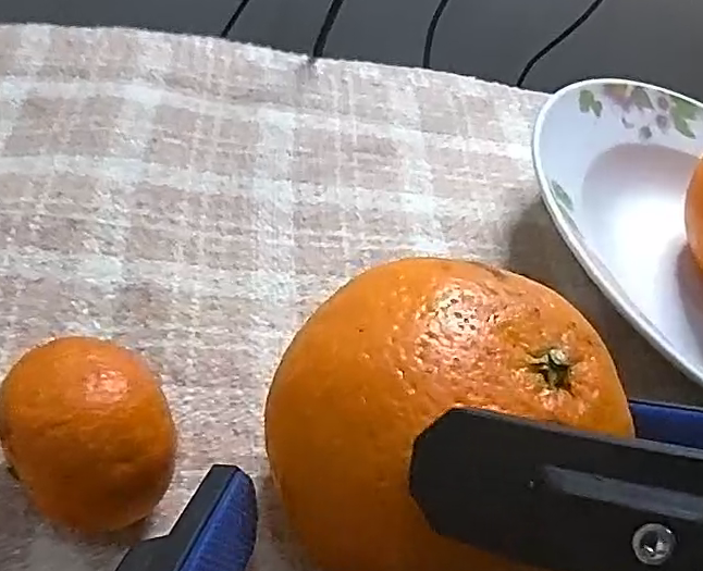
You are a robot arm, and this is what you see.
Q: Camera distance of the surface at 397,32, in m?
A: 0.417 m.
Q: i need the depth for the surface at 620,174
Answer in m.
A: 0.239 m.
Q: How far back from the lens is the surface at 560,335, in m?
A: 0.119 m.
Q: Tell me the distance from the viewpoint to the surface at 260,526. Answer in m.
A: 0.138 m.
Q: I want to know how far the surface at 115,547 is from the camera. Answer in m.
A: 0.127 m.
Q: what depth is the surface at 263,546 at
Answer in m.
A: 0.135 m.
